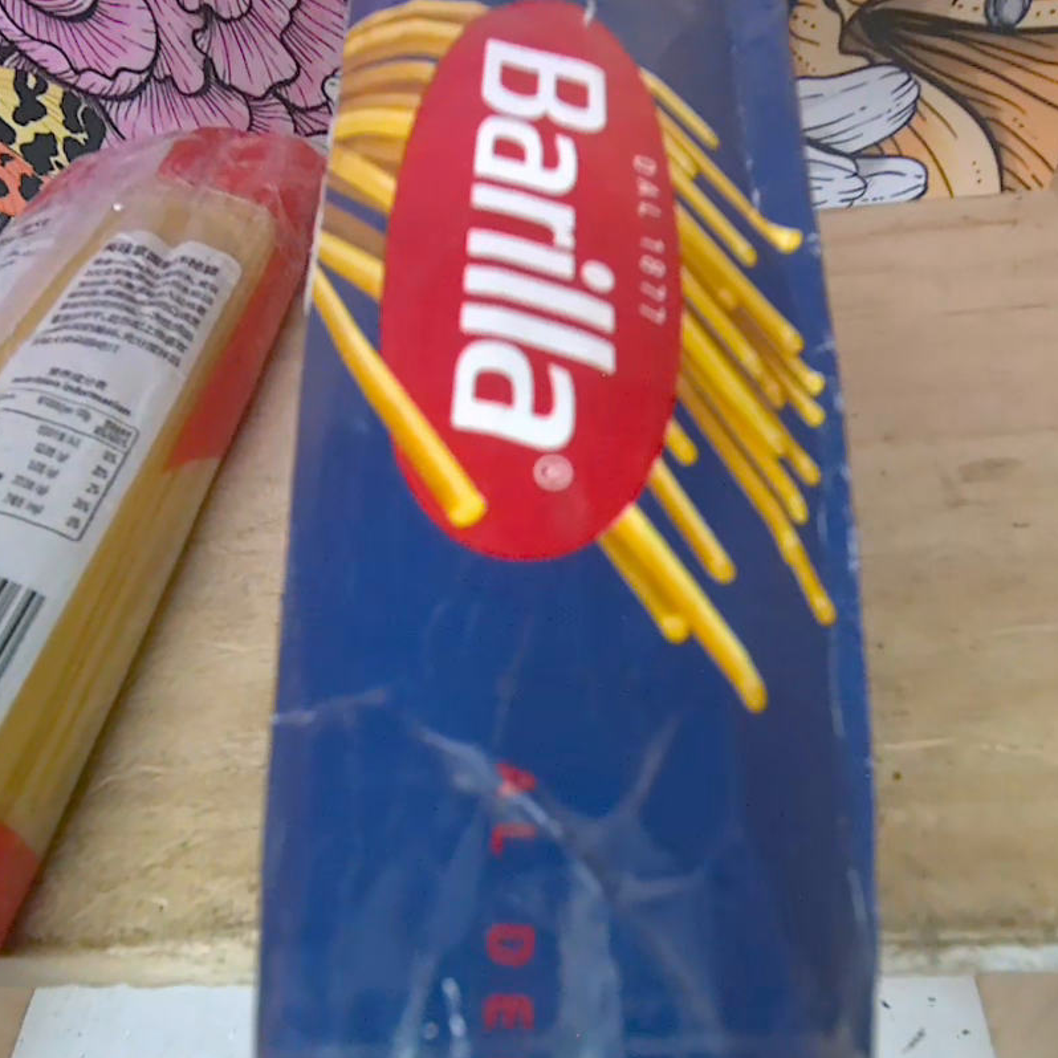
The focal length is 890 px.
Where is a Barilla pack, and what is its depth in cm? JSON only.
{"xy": [572, 888], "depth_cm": 6.2}
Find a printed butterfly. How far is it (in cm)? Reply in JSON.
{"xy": [15, 121], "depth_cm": 41.8}
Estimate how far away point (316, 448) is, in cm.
8.3
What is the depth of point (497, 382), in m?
0.083
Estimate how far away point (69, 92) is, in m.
0.404
